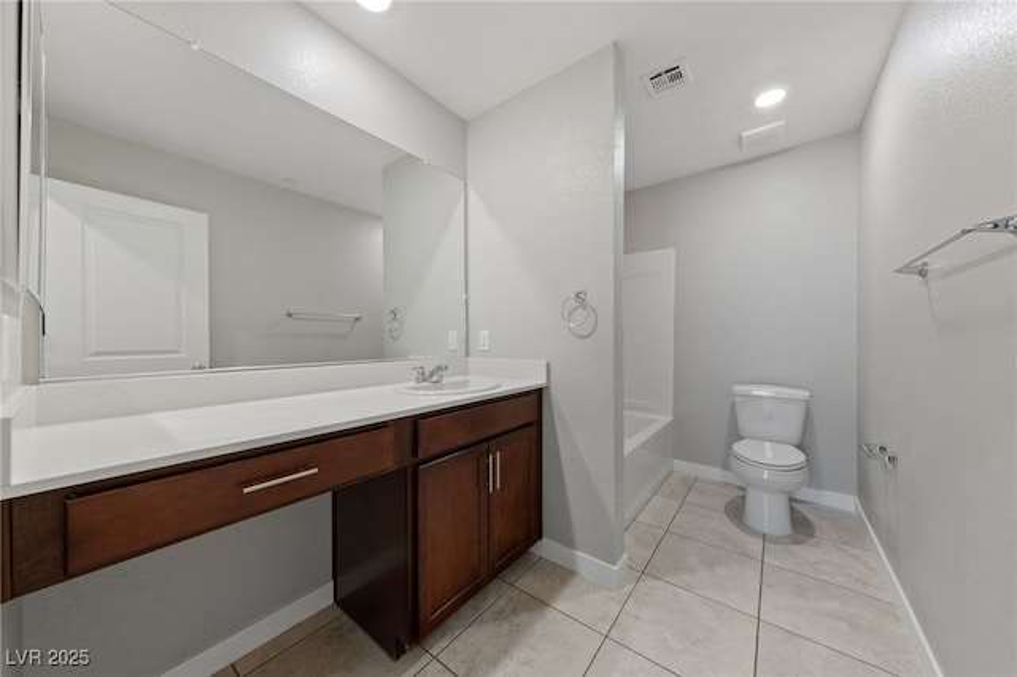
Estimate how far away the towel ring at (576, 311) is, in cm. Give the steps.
Edges: (568, 296), (584, 331)
Actual size ≈ 18.3 cm
Size in pixels = √((584 - 568)² + (331 - 296)²) = 38 px
Focal length ≈ 350 px
Depth = focal length · actual size / size in pixels = 350 · 18.3 / 38 = 168.6 cm
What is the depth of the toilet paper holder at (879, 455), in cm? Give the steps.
Edges: (859, 444), (898, 461)
Actual size ≈ 19.0 cm
Size in pixels = √((898 - 859)² + (461 - 444)²) = 43 px
Depth = focal length · actual size / size in pixels = 350 · 19.0 / 43 = 154.7 cm
